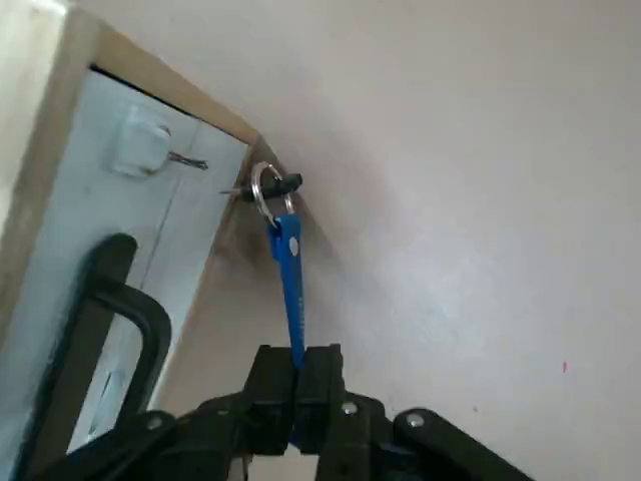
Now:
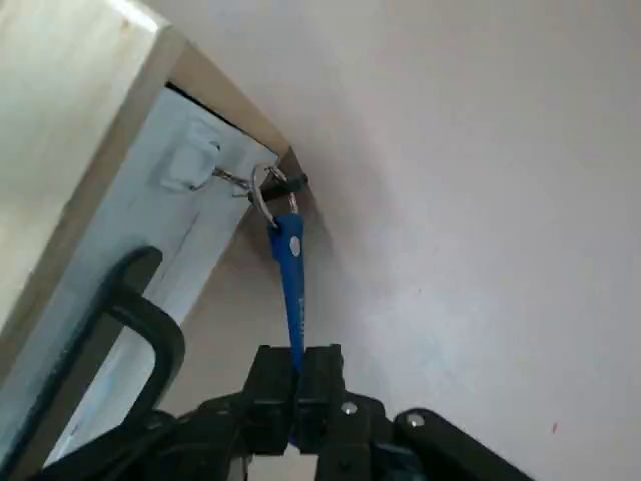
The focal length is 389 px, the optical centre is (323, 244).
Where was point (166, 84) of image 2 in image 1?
[90, 67]
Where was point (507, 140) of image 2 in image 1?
[469, 91]
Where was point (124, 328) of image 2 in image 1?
[115, 316]
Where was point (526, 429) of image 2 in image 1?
[539, 373]
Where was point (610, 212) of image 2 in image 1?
[584, 144]
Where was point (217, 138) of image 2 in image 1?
[164, 122]
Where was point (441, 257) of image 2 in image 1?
[424, 216]
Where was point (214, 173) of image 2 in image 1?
[172, 158]
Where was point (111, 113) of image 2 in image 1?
[39, 97]
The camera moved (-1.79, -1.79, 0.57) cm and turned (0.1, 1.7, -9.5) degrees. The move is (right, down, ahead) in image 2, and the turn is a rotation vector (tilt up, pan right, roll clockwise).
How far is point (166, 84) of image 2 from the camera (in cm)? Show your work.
Same point in image 1: (90, 67)
Lens distortion: small
Corrected for the turn = (90, 67) rotated by (-0.1, -1.7, 9.5) degrees = (107, 27)
Shift in x = 107 - 166 = -59 px
Pixels from centre = 107 - 323 = -216 px
Depth = (focal length * move right - pixels from centre * move ahead) / shift = (389 * (-1.79) - (-216) * 0.57) / (-59) = (-696.31 - (-123.12)) / (-59) = -573.19 / (-59) = 9.7 cm
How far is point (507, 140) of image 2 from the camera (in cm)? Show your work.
Same point in image 1: (469, 91)
Lens distortion: small
Corrected for the turn = (469, 91) rotated by (-0.1, -1.7, 9.5) degrees = (479, 118)
Shift in x = 479 - 507 = -28 px
Pixels from centre = 479 - 323 = 156 px
Depth = (focal length * move right - pixels from centre * move ahead) / shift = (389 * (-1.79) - 156 * 0.57) / (-28) = (-696.31 - 88.92) / (-28) = -785.23 / (-28) = 28.0 cm
